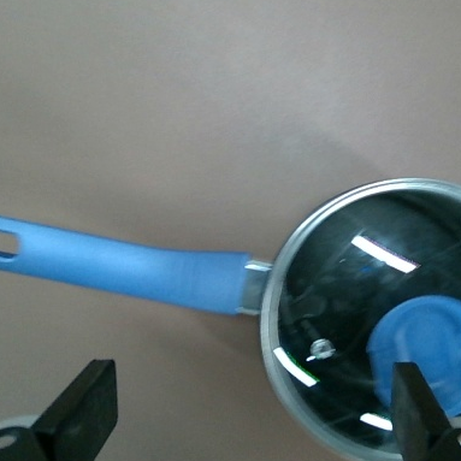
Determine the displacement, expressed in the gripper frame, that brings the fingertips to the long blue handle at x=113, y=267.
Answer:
You'd move 8.7 cm left, 1.2 cm up and 10.1 cm forward.
